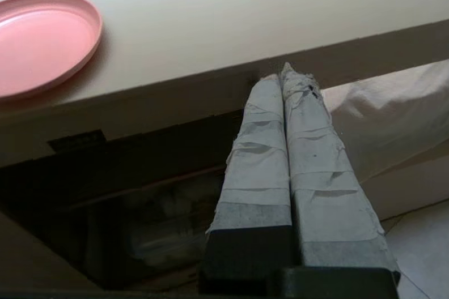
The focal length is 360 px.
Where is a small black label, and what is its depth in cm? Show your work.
Position in the image: (90, 138)
Edges: (51, 147), (104, 135)
Span in the image = √((104 - 51)² + (147 - 135)²) = 54 px
True span ≈ 6.6 cm
Depth = focal length · true span / span in the image = 360 · 6.6 / 54 = 44.0 cm
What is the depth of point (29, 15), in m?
0.49
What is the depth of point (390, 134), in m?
0.86
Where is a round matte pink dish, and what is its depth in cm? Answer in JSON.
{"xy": [22, 43], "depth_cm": 45.9}
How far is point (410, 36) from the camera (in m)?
0.50
